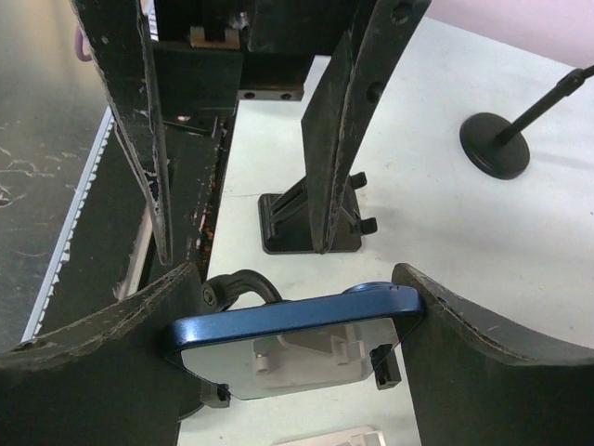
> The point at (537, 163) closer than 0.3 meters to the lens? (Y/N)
N
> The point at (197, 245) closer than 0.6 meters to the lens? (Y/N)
Y
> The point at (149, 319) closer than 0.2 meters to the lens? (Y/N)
Y
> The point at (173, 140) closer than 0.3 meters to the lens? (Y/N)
N
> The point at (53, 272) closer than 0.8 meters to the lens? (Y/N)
Y
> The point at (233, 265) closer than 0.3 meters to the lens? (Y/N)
N
